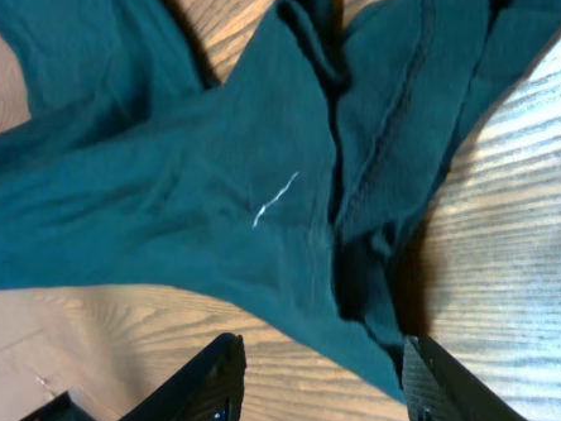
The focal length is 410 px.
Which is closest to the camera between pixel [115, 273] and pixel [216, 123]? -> pixel [216, 123]
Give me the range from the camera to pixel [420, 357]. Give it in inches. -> 3.2 in
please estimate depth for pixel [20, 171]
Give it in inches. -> 11.2 in
